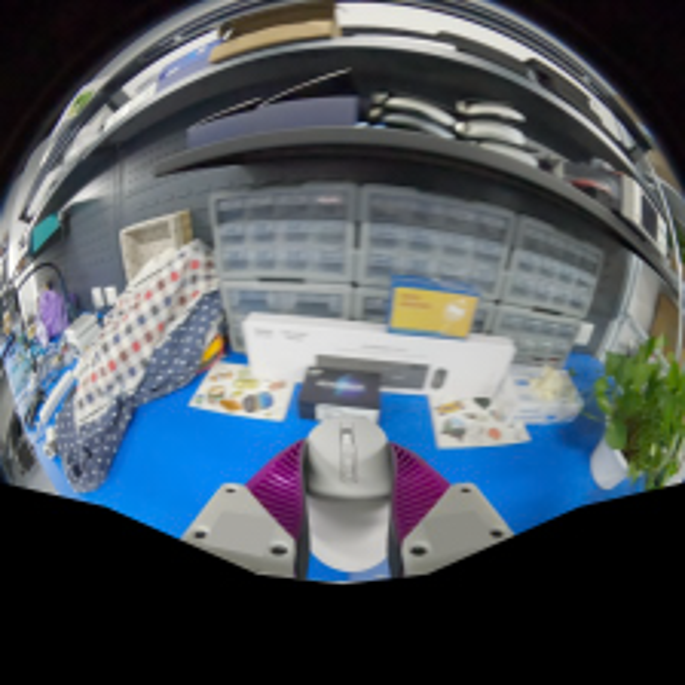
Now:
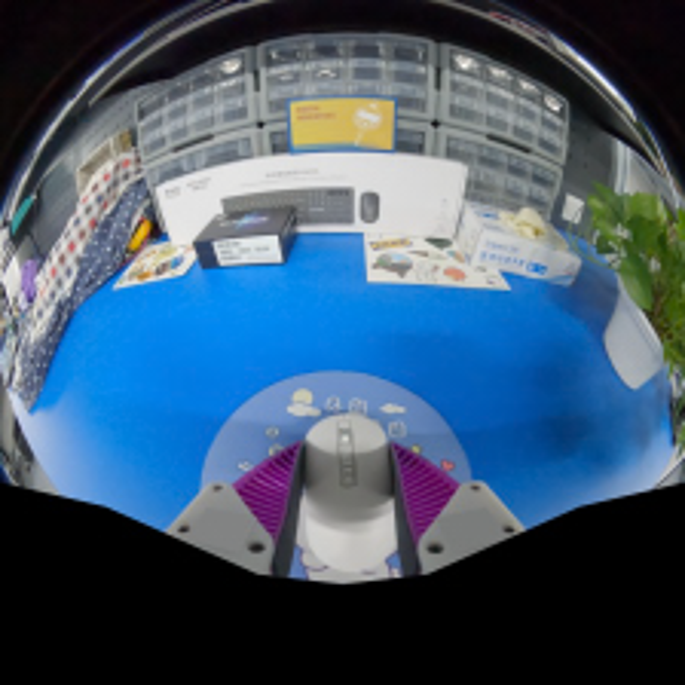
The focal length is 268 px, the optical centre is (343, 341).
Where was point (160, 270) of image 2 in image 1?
[249, 406]
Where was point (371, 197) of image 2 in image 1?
[442, 372]
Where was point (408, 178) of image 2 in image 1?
[471, 359]
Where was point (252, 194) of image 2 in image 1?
[345, 357]
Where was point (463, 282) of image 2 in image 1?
[499, 440]
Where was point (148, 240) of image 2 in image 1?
[219, 355]
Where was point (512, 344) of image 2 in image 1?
[527, 484]
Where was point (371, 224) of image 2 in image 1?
[436, 390]
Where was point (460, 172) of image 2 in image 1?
[509, 352]
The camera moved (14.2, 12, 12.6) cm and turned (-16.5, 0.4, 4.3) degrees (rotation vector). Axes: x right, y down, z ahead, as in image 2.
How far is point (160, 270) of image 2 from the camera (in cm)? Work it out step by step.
Match in image 1: (249, 406)
Lens distortion: too large to triangulate
Depth ≈ 38.1 cm
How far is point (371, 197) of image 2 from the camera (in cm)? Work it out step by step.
Match in image 1: (442, 372)
Lens distortion: too large to triangulate
Depth ≈ 36.2 cm
